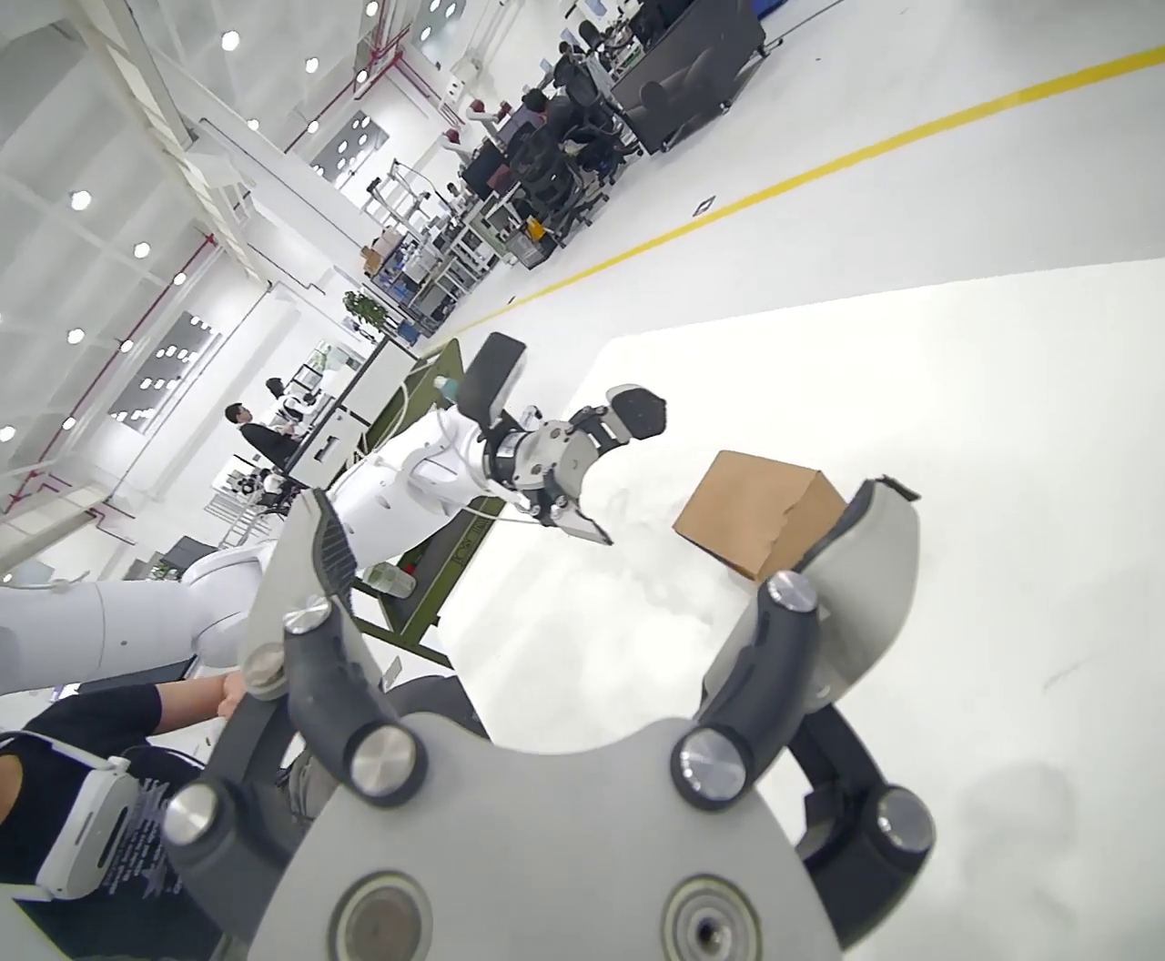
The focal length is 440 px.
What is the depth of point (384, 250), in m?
5.17
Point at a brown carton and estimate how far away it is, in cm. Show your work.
Position in the image: (754, 511)
Opposite edges: (727, 564), (791, 465)
Span in the image = sqrt((791 - 727)^2 + (564 - 465)^2) = 118 px
Physical span ≈ 8.1 cm
Depth = focal length * physical span / span in the image = 440 * 8.1 / 118 = 30.2 cm
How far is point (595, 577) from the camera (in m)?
0.50
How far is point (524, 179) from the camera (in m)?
3.82
